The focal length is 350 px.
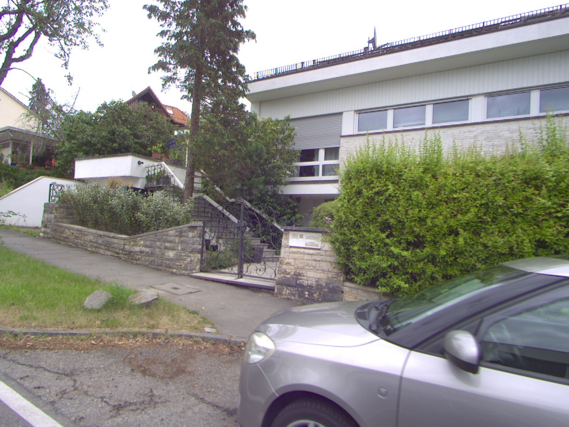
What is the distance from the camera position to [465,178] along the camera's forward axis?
4880 mm

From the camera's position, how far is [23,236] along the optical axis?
10769mm

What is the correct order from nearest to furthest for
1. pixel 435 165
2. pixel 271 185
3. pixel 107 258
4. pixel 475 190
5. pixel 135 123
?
pixel 475 190 < pixel 435 165 < pixel 107 258 < pixel 271 185 < pixel 135 123

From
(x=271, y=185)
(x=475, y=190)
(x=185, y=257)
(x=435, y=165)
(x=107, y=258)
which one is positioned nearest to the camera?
(x=475, y=190)

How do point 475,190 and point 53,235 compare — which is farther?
point 53,235

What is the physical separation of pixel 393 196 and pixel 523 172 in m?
1.58

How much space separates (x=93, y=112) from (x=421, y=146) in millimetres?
18237

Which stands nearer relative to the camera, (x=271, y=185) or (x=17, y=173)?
(x=271, y=185)

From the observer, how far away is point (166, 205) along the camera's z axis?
8810 millimetres

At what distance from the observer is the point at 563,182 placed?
424cm

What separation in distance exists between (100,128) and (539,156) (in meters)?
20.4

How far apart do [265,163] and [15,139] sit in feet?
76.4

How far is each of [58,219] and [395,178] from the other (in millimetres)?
10241

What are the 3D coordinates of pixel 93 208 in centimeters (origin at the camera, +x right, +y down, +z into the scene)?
(-546, -14, 983)

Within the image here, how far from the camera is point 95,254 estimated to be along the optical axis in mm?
8842

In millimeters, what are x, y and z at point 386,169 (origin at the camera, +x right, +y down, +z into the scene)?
(1520, -623, 5318)

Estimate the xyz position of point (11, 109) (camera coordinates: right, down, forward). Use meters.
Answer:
(-26.82, -9.80, 33.79)

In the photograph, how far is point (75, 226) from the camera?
34.2ft

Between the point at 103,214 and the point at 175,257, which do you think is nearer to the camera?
the point at 175,257

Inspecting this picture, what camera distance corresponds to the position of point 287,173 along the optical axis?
11331mm

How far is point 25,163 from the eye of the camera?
76.6 ft

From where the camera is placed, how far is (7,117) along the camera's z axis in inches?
1319

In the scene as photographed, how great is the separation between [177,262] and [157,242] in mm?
848
